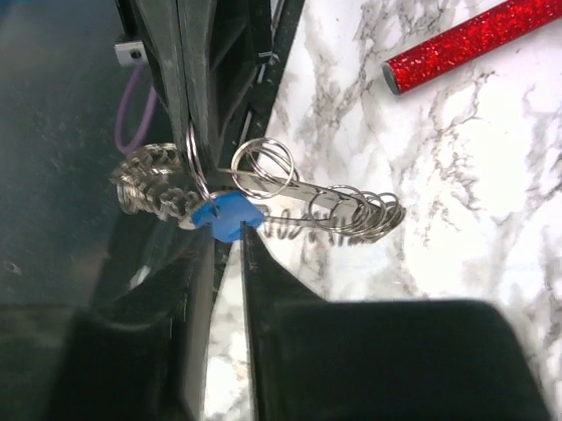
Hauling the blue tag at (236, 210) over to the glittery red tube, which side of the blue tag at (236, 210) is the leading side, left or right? right
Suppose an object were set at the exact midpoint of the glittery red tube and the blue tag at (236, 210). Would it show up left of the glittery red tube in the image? yes
